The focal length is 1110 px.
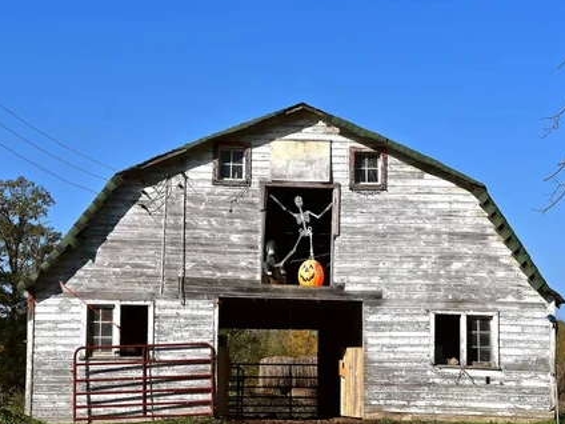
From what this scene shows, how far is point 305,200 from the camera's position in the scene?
29103 millimetres

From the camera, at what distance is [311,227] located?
28.3 meters

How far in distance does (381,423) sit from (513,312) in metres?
4.14

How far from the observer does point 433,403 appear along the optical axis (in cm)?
2528

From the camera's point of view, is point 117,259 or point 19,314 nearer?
point 117,259

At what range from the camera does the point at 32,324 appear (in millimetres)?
24684

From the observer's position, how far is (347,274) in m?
25.7

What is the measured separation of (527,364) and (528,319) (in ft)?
3.43

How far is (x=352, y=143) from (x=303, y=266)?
10.2 ft

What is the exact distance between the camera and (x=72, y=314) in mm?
24742

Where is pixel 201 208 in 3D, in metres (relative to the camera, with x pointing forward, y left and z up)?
(25.55, 1.85, 0.08)

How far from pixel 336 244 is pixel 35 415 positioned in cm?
773

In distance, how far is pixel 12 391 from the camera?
160 feet

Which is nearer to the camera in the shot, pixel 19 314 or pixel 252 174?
pixel 252 174

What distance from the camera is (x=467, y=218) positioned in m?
25.9

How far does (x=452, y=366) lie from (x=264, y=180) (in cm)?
607

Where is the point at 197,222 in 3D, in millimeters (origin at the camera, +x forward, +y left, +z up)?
(25491, 1940, -229)

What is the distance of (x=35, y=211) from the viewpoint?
5804cm

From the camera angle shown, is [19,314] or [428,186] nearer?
[428,186]

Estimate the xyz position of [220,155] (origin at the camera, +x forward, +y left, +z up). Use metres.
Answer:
(25.75, 1.44, 1.31)

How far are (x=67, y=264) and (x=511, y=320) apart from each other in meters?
10.2
